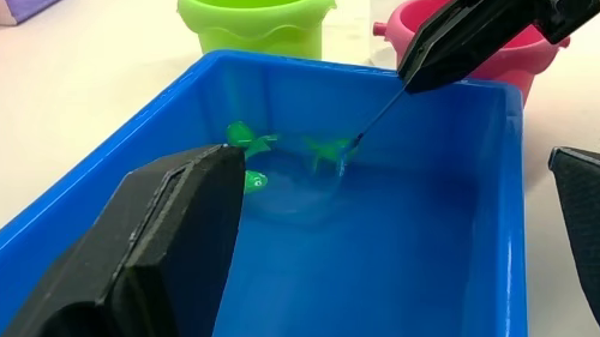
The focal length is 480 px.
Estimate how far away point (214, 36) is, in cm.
34.5
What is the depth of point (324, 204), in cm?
29.9
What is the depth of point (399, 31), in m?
0.320
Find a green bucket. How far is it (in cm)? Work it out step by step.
Location: (281, 26)
Opposite edges: (177, 5), (325, 13)
Span in pixels = √((325 − 177)² + (13 − 5)²) = 148 px
Actual span ≈ 10.7 cm
Depth = focal length × actual span / span in pixels = 480 × 10.7 / 148 = 34.7 cm
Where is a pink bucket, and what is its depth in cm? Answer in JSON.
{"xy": [529, 54], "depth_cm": 28.5}
